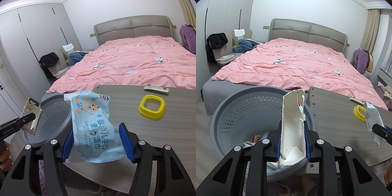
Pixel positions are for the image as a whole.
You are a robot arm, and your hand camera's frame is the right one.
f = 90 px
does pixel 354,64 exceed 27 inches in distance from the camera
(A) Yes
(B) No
(A)
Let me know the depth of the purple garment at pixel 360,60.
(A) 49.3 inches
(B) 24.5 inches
(A)
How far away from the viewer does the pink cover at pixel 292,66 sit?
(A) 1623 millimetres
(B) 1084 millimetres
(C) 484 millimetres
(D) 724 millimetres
(D)
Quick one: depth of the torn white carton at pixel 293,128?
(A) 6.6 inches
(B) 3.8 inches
(B)
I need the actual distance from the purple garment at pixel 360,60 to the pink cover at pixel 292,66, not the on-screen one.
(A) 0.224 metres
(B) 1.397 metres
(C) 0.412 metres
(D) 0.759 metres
(B)
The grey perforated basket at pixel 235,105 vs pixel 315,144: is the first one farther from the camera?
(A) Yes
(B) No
(A)
